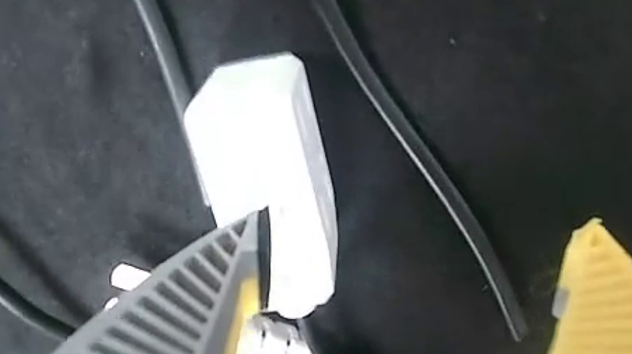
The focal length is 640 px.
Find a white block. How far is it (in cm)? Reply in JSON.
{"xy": [265, 168], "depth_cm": 12.4}
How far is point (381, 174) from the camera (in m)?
0.153
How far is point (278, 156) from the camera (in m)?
0.124
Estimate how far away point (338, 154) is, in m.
0.151
